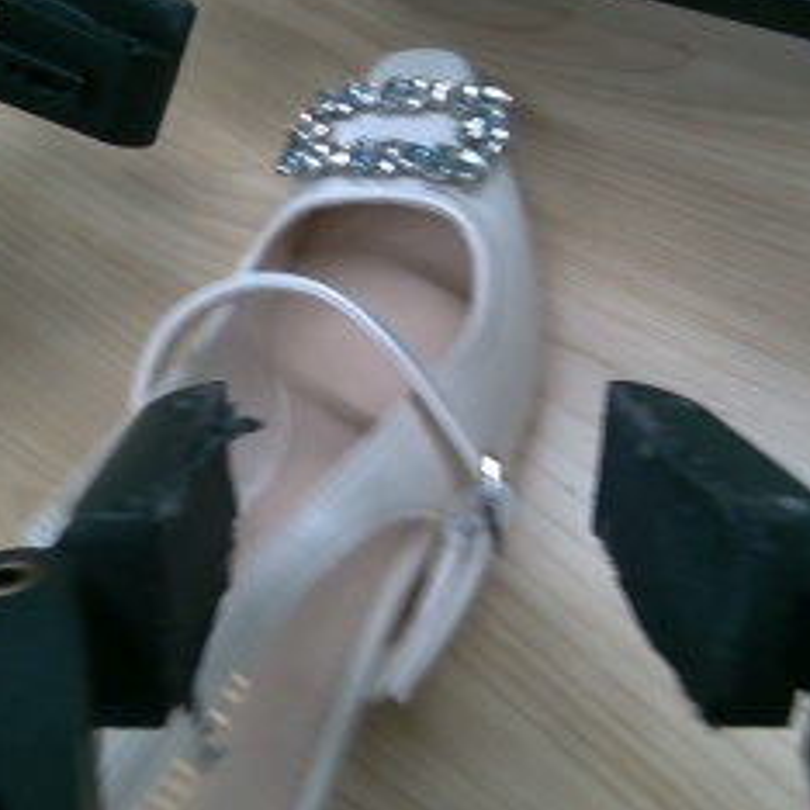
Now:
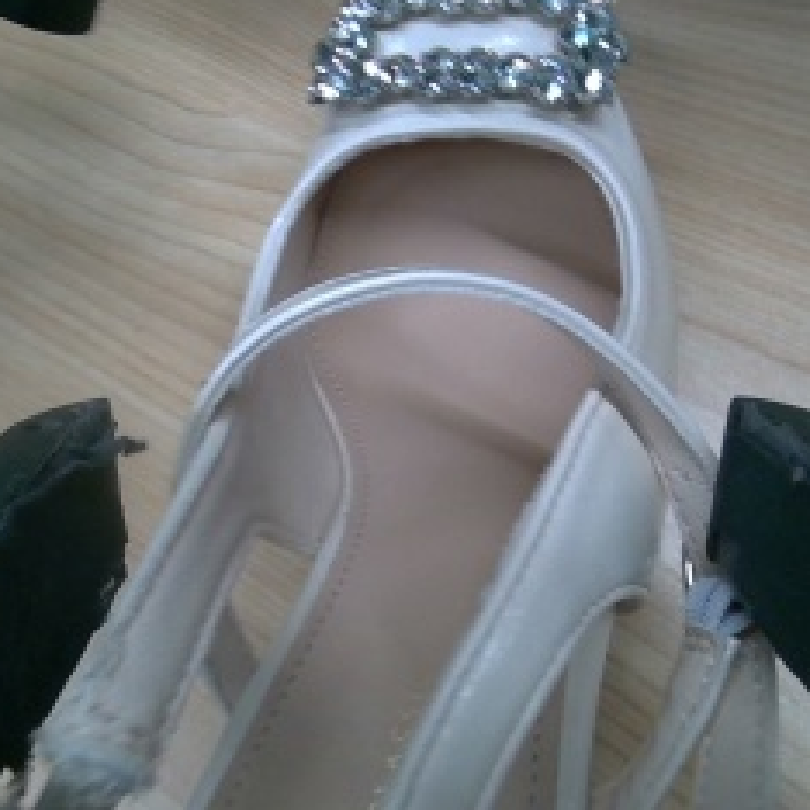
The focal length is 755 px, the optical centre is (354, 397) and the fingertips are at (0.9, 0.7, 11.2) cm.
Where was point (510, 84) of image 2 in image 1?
[408, 165]
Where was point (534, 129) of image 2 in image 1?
[424, 198]
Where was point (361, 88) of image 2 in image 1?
[309, 166]
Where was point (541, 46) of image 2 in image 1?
[445, 137]
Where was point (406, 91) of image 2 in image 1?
[339, 169]
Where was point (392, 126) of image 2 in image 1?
[329, 193]
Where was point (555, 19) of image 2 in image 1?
[462, 115]
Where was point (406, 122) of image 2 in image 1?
[338, 191]
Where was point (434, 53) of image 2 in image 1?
[362, 141]
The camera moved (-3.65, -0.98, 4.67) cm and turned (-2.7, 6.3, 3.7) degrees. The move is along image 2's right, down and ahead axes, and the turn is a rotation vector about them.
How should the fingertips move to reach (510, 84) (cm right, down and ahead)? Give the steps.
Same point in image 1: (408, 165)
Lens distortion: small
Without the rotation = (408, 165) rotated by (2.7, -6.3, -3.7) degrees = (309, 125)
Shift in x = 309 − 510 = -201 px
Pixels from centre = 309 − 354 = -45 px
Depth = (focal length × move right − pixels from centre × move ahead) ÷ shift = (755 × (-3.65) − (-45) × 4.67) ÷ (-201) = (-2755.75 − (-210.15)) ÷ (-201) = -2545.6 ÷ (-201) = 12.7 cm
Right of the camera = (x − centre x) × depth ÷ focal length = (510 − 354) × 12.7 ÷ 755 = 2.6 cm
Down from the camera = (y − centre y) × depth ÷ focal length = (84 − 397) × 12.7 ÷ 755 = -5.3 cm
Offset = (right, down, depth) − fingertips = (2.6, -5.3, 12.7) − (0.9, 0.7, 11.2) = (1.7, -6.0, 1.5) cm
Would closing now pinch that exact spot? no
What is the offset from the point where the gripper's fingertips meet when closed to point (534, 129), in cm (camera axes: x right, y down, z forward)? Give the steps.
Same point in image 1: (424, 198)
Lens distortion: small
Without the rotation = (424, 198) rotated by (2.7, -6.3, -3.7) degrees = (327, 159)
Shift in x = 327 − 534 = -207 px
Pixels from centre = 327 − 354 = -27 px
Depth = (focal length × move right − pixels from centre × move ahead) ÷ shift = (755 × (-3.65) − (-27) × 4.67) ÷ (-207) = (-2755.75 − (-126.09)) ÷ (-207) = -2629.66 ÷ (-207) = 12.7 cm
Right of the camera = (x − centre x) × depth ÷ focal length = (534 − 354) × 12.7 ÷ 755 = 3.0 cm
Down from the camera = (y − centre y) × depth ÷ focal length = (129 − 397) × 12.7 ÷ 755 = -4.5 cm
Offset = (right, down, depth) − fingertips = (3.0, -4.5, 12.7) − (0.9, 0.7, 11.2) = (2.1, -5.2, 1.5) cm
Would closing now pinch that exact spot? no
